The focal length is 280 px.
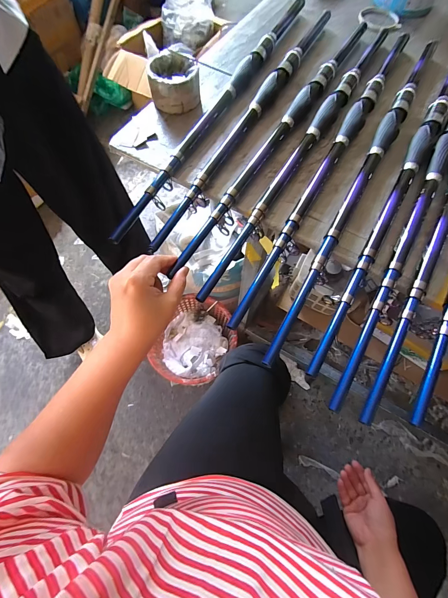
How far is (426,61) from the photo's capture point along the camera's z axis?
503mm

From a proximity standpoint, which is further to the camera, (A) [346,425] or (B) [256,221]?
(A) [346,425]

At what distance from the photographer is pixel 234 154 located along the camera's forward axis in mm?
436

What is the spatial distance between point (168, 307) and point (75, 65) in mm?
1945

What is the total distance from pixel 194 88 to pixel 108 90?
1536 mm

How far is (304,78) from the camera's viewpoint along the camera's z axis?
50.6 centimetres

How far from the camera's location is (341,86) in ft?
1.519

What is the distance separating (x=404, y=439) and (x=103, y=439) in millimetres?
1081

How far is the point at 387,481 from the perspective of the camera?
947 mm

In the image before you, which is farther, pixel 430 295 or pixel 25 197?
pixel 25 197

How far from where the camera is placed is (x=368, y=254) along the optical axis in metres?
0.341

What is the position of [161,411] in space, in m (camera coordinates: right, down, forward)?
(-0.230, 0.416, 1.026)

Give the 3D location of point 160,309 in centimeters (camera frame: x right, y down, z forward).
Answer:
(-7.1, 1.2, 30.7)

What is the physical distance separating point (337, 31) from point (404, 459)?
4.110 feet

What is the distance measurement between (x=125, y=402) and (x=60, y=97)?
3.030 feet

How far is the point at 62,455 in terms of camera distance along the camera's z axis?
0.293 metres

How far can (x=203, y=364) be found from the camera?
2.980 ft

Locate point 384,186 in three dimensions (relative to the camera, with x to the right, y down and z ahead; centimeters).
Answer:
(23.5, -16.4, 40.5)

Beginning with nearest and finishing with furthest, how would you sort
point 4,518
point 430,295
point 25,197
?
point 4,518
point 430,295
point 25,197

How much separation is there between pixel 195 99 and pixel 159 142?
0.098m

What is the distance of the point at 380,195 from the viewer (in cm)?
39.8

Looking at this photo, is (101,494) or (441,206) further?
(101,494)

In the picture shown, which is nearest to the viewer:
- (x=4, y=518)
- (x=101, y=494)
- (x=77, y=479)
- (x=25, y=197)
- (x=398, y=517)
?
(x=4, y=518)
